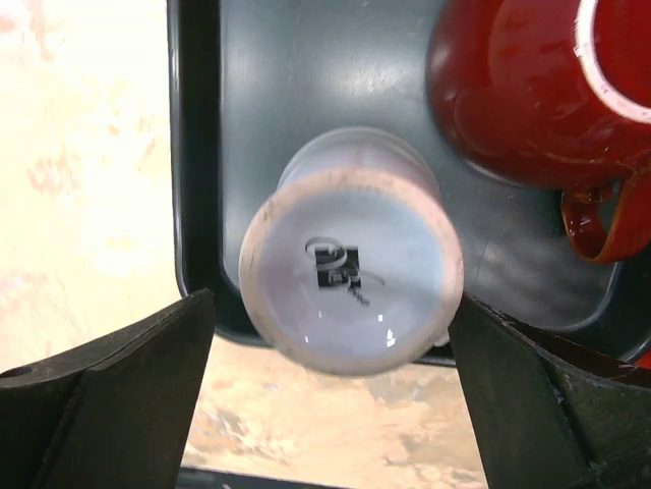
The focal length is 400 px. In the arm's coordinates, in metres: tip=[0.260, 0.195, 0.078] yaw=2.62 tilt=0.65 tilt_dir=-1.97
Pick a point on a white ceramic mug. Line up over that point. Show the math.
White ceramic mug: pixel (351, 269)
Spot straight below the gripper: (329, 298)
Gap right in the picture ≈ 0.009 m
Gap up in the picture ≈ 0.018 m
Picture right, in the arm's axes = (cos(yaw), sin(yaw)) = (cos(2.62), sin(2.62)) = (-0.867, 0.498)
Picture up, in the arm's axes = (-sin(yaw), cos(yaw)) = (-0.498, -0.867)
Move = gap right × picture right + gap up × picture up = 0.009 × (-0.867, 0.498) + 0.018 × (-0.498, -0.867) = (-0.017, -0.011) m
Target = tip + move = (0.260, 0.195) + (-0.017, -0.011) = (0.243, 0.184) m
Distance to move = √((-0.017)² + (-0.011)²) = 0.02025 m
Already lined up (within 0.02 m)? 0.02025 ≥ 0.02, so no
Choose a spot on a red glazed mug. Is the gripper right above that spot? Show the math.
Red glazed mug: pixel (518, 93)
Spot straight below the gripper: (329, 298)
Gap right in the picture ≈ 0.063 m
Gap up in the picture ≈ 0.072 m
Picture right, in the arm's axes = (cos(yaw), sin(yaw)) = (cos(2.62), sin(2.62)) = (-0.867, 0.498)
Picture up, in the arm's axes = (-sin(yaw), cos(yaw)) = (-0.498, -0.867)
Move = gap right × picture right + gap up × picture up = 0.063 × (-0.867, 0.498) + 0.072 × (-0.498, -0.867) = (-0.090, -0.031) m
Target = tip + move = (0.260, 0.195) + (-0.090, -0.031) = (0.170, 0.164) m
Distance to move = √((-0.090)² + (-0.031)²) = 0.095 m
Lined up (within 0.02 m)? 0.095 ≥ 0.02, so no
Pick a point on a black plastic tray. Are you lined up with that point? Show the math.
Black plastic tray: pixel (306, 82)
Spot straight below the gripper: (329, 298)
Gap right in the picture ≈ -0.017 m
Gap up in the picture ≈ 0.086 m
Picture right, in the arm's axes = (cos(yaw), sin(yaw)) = (cos(2.62), sin(2.62)) = (-0.867, 0.498)
Picture up, in the arm's axes = (-sin(yaw), cos(yaw)) = (-0.498, -0.867)
Move = gap right × picture right + gap up × picture up = -0.017 × (-0.867, 0.498) + 0.086 × (-0.498, -0.867) = (-0.028, -0.083) m
Target = tip + move = (0.260, 0.195) + (-0.028, -0.083) = (0.232, 0.112) m
Distance to move = √((-0.028)² + (-0.083)²) = 0.088 m
Lined up (within 0.02 m)? 0.088 ≥ 0.02, so no
